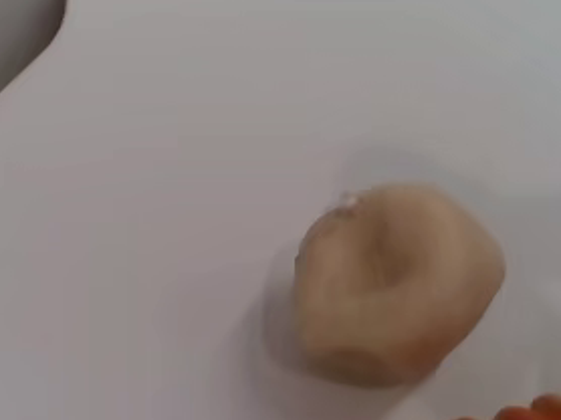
For the spot at column 527, row 108 and the spot at column 186, row 301, which is farther from the camera? Answer in JSON.
=> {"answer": "spot at column 527, row 108"}
Checking: how far is the spot at column 350, row 99 from my camera right now, in centimeters? Answer in JSON.
=> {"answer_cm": 43.6}
Find the distance between the spot at column 331, row 293 and the spot at column 350, row 99. Use centimeters. Answer in JSON.
=> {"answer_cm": 11.3}
Kindly provide the distance between the spot at column 43, row 297 and the spot at column 186, row 301. Use centimeters. Answer in JSON.
=> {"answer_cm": 4.3}
distance from camera to the spot at column 43, row 297, in centimeters? Answer in JSON.
=> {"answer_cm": 37.2}
the spot at column 382, row 166 vs the spot at column 331, row 293, which is further away
Answer in JSON.
=> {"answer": "spot at column 382, row 166"}
is the spot at column 338, row 69 closer than 30 centimetres to the camera
Answer in JSON.
=> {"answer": false}
